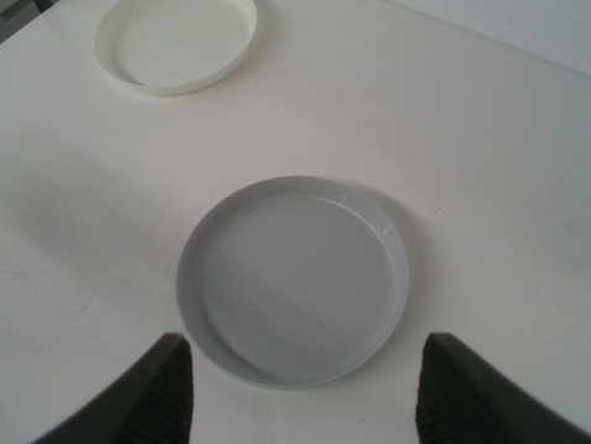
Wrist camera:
**Question:** Of the point at (20,253) and the point at (104,85), which has the smaller depth? Tell me briefly.
**Answer:** Should be the point at (20,253).

**Question:** Can you tell if the point at (326,126) is closer to the camera than the point at (240,280)? Return a boolean.
**Answer:** false

**Question:** Farther one, the point at (123,329) or the point at (390,78)? Tell me briefly.
**Answer:** The point at (390,78), I'd say.

**Question:** Depth to the point at (422,407), please. Tell me briefly.
**Answer:** Close to 0.116 metres.

**Question:** Give the 3D distance separating the point at (104,85) and the point at (390,78). Tell me briefly.
**Answer:** It comes to 0.308 metres.

